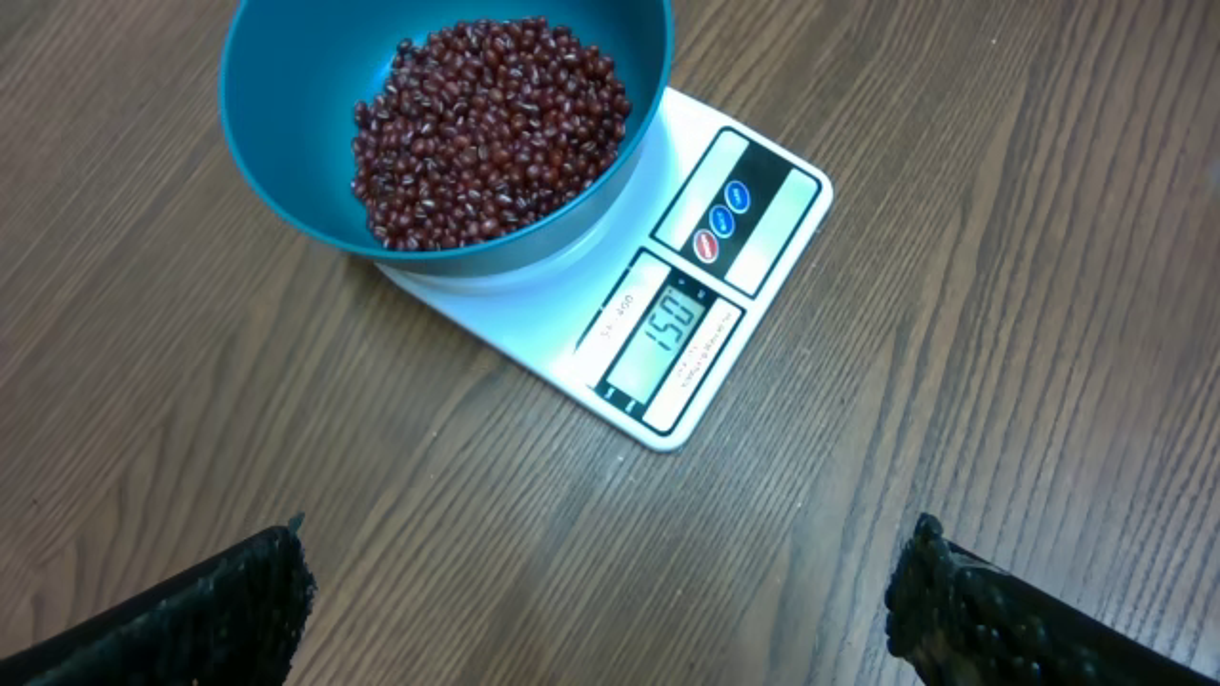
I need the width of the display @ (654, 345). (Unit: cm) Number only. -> 2.1
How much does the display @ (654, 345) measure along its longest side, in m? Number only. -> 0.051
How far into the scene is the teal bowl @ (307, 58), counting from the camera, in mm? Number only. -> 260
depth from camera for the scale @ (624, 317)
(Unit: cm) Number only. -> 27.7
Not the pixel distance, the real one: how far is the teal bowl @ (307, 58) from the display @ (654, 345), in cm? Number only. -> 19.2
